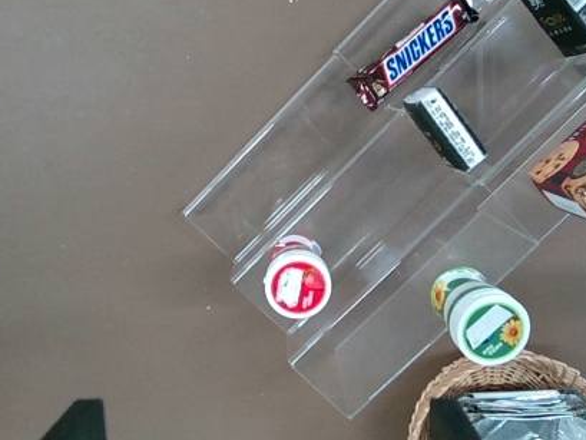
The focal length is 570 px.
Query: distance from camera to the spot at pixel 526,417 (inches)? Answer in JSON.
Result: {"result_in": 22.3}
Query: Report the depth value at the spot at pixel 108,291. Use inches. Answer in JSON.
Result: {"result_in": 24.3}
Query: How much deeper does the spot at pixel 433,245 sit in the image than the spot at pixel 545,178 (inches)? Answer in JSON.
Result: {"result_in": 6.4}
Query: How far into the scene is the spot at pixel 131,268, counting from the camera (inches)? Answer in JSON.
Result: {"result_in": 24.2}
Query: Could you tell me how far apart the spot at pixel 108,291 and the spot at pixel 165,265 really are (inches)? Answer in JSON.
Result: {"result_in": 2.7}
